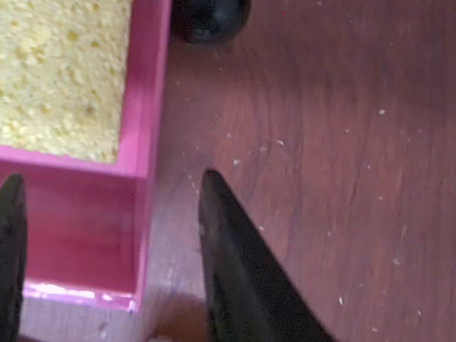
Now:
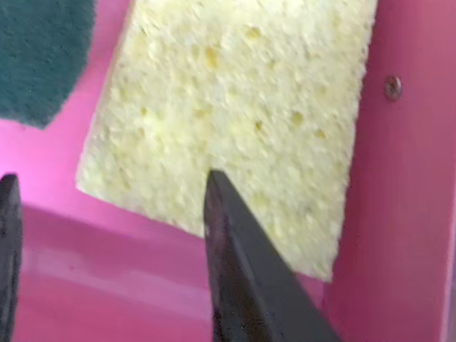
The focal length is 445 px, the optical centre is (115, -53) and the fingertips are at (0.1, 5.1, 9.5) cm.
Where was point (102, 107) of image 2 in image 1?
out of view
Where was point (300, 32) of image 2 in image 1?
out of view
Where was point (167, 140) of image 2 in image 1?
out of view
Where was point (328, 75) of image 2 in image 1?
out of view
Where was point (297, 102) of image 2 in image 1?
[72, 21]
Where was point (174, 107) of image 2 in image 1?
out of view
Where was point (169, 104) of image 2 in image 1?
out of view
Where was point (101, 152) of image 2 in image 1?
out of view
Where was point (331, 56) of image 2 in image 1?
out of view
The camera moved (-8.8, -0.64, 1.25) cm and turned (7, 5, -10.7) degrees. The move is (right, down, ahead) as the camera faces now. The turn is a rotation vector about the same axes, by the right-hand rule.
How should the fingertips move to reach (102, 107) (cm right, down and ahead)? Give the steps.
In image 1: out of view, so can't triangulate
Depth by eye: about 13.0 cm
Right of the camera: about -0.4 cm
Down from the camera: about 4.3 cm
From the fingertips = (right, down, depth) - fingertips = (-0.4, 4.3, 13.0) - (0.1, 5.1, 9.5) = (-0.5, -0.8, 3.5) cm
If I closed now, would that point be between the fingertips? no
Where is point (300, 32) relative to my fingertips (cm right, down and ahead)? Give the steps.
In image 1: out of view, so can't triangulate
Depth by eye: about 13.7 cm
Right of the camera: about 5.7 cm
Down from the camera: about 2.4 cm
From the fingertips = (right, down, depth) - fingertips = (5.7, 2.4, 13.7) - (0.1, 5.1, 9.5) = (5.6, -2.7, 4.2) cm
If I closed now, would that point be between the fingertips? no
